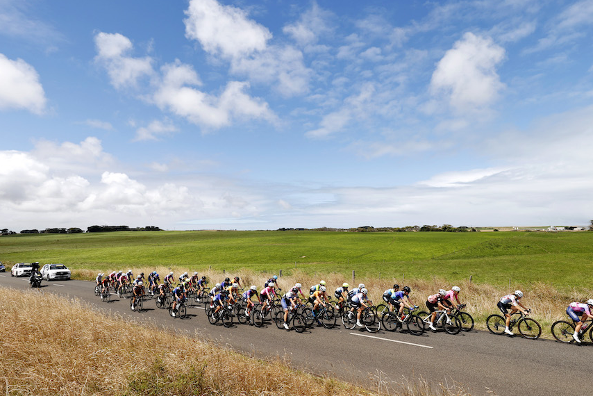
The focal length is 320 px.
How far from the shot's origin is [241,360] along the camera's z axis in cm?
789

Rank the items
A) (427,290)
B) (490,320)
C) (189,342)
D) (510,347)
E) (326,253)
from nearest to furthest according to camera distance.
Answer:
(189,342) < (510,347) < (490,320) < (427,290) < (326,253)

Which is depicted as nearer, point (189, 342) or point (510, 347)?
point (189, 342)

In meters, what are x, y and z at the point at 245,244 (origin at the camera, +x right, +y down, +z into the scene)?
(-11.88, 11.29, 75.95)

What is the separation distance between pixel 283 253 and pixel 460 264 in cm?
2986

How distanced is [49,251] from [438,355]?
96803mm

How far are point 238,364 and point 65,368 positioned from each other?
372 centimetres

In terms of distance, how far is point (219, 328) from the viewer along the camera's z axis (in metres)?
15.0

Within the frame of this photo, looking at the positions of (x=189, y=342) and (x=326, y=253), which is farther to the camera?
(x=326, y=253)

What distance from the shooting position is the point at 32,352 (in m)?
8.03

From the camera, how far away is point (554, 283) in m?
29.8

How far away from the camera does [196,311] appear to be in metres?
19.4

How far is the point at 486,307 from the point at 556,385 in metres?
8.91

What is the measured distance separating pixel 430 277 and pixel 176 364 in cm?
3115

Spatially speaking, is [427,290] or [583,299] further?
[427,290]

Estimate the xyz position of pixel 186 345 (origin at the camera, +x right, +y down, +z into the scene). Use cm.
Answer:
(-287, 390, 845)

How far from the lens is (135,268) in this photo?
41090 mm

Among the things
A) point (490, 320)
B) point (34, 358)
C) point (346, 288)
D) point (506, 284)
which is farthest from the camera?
point (506, 284)

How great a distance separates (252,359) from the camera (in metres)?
8.61

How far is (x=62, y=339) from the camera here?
8.97m

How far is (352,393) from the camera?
238 inches

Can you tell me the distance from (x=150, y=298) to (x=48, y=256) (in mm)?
62422

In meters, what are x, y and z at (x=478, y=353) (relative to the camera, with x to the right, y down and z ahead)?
(6.14, 5.27, 10.59)
